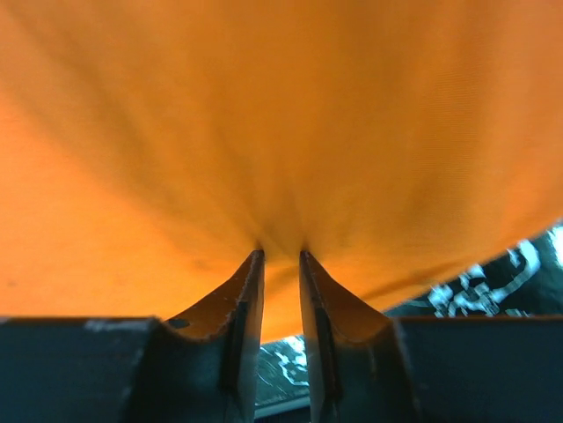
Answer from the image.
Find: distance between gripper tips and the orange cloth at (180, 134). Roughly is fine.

7 centimeters

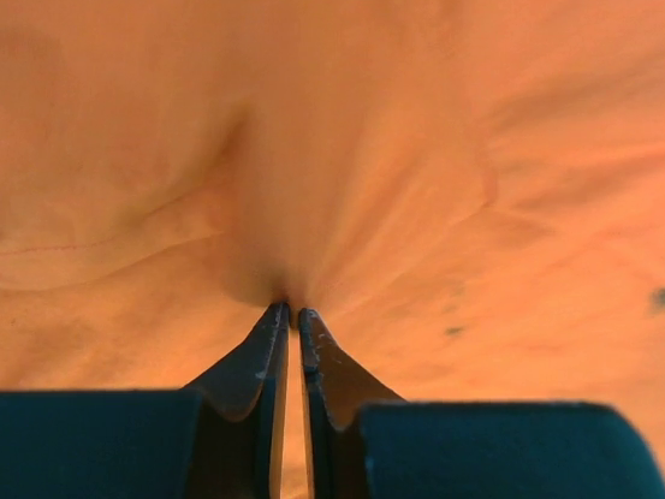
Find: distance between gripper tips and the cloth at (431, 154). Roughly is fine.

7 centimeters

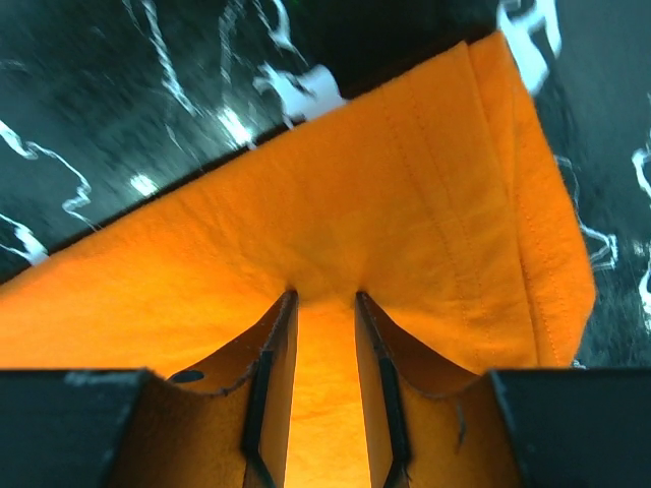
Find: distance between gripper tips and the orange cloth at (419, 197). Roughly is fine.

5 centimeters

